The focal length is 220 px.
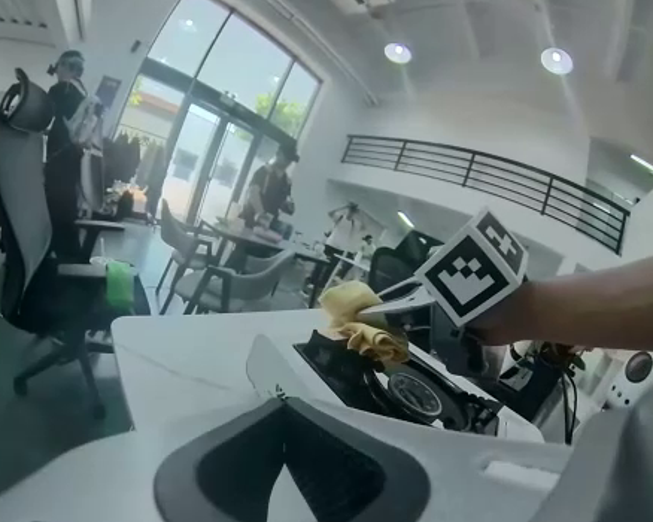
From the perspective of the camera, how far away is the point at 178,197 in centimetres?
343.9

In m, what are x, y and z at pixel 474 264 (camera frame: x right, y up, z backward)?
(0.123, -0.001, -0.176)

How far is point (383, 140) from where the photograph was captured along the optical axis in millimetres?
4951

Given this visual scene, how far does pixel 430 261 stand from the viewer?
196mm

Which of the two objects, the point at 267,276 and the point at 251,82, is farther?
the point at 251,82

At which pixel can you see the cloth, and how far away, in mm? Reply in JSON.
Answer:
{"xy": [349, 319], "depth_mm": 309}

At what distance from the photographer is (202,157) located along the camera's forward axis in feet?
11.58

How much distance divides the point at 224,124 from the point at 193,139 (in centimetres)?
65.7

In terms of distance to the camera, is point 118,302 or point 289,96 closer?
point 118,302

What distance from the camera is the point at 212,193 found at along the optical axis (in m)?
3.89

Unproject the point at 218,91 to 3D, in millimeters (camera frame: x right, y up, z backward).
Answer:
(-1777, 3096, -3276)

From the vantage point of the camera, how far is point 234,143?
152.64 inches

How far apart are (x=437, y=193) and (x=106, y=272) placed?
4.84 meters

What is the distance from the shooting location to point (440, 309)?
0.20m

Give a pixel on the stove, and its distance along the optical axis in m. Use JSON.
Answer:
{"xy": [407, 387], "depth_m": 0.241}

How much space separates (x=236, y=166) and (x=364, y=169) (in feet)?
9.29

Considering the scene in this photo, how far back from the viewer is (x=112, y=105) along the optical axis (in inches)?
79.94

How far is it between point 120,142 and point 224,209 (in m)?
2.22

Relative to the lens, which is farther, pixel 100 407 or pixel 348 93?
pixel 348 93
